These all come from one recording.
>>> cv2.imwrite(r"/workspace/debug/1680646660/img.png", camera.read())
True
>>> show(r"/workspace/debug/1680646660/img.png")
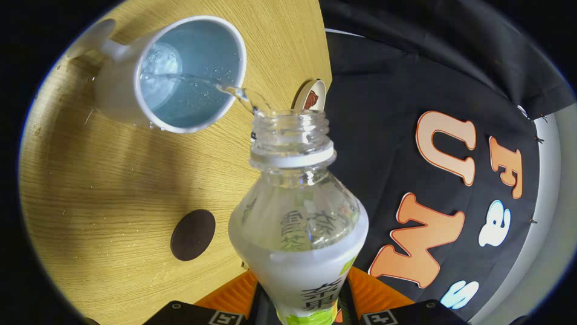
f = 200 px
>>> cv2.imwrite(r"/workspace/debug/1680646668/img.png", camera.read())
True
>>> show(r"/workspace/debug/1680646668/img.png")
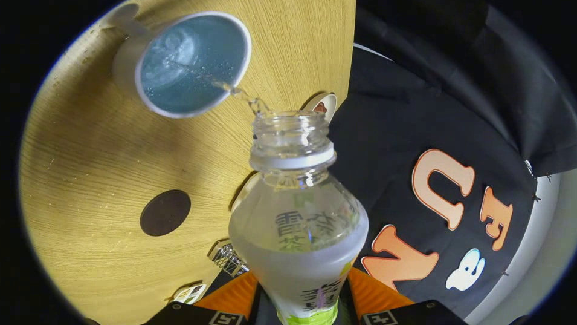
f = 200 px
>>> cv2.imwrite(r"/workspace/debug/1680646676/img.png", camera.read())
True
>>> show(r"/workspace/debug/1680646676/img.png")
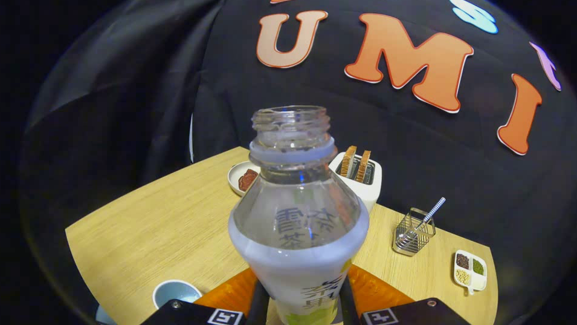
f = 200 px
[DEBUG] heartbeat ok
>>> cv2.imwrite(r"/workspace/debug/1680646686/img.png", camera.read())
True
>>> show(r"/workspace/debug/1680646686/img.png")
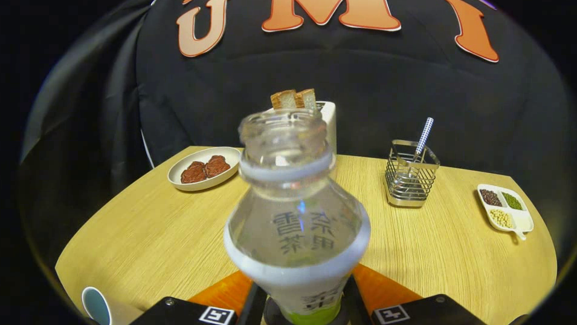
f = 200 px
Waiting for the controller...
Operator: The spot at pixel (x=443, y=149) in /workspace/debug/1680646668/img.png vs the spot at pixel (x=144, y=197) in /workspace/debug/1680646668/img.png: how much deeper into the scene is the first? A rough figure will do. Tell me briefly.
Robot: It's 40 cm farther away.
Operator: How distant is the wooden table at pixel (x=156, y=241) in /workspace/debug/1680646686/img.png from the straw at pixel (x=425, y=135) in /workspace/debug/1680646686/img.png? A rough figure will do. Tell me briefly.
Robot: They're about 52 cm apart.
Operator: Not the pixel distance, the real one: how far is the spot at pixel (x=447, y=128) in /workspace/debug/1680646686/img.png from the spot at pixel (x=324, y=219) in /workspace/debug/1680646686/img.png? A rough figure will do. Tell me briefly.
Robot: Best guess: 50 cm.
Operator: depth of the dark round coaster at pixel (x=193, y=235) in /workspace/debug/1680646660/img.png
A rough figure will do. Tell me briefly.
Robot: I'd estimate 31 cm.
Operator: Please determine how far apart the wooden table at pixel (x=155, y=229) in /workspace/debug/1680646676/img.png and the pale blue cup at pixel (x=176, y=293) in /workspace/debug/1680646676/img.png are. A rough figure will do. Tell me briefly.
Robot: I get 21 cm.
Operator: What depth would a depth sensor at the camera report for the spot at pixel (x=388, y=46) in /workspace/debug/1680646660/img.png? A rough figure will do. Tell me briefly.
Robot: Depth: 75 cm.
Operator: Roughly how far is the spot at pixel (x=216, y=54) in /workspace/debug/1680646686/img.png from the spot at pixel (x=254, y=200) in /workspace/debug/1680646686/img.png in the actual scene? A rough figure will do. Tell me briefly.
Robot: Estimated: 67 cm.
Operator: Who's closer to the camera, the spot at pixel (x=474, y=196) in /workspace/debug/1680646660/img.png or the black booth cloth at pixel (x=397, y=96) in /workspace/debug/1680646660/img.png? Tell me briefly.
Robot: Going with the spot at pixel (x=474, y=196) in /workspace/debug/1680646660/img.png.
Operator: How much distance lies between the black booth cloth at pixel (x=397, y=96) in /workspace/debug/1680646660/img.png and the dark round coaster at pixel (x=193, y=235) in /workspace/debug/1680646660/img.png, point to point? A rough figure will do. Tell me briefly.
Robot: It's about 89 cm.
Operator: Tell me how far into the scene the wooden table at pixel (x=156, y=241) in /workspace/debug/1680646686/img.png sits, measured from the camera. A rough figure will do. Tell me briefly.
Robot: 26 cm or so.
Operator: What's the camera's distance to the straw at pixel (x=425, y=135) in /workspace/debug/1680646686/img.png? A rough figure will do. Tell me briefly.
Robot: The camera is 30 cm from the straw at pixel (x=425, y=135) in /workspace/debug/1680646686/img.png.
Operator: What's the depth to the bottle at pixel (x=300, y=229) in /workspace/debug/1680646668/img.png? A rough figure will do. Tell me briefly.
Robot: 7 cm or so.
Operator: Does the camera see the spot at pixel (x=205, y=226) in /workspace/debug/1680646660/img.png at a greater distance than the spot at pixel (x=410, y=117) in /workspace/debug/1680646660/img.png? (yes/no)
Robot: No.
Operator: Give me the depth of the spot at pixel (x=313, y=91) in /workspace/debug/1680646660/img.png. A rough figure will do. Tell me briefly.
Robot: Roughly 55 cm from the viewpoint.
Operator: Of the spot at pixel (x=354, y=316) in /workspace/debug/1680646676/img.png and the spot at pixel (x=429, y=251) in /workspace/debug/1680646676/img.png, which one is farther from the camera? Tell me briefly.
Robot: Probably the spot at pixel (x=429, y=251) in /workspace/debug/1680646676/img.png.
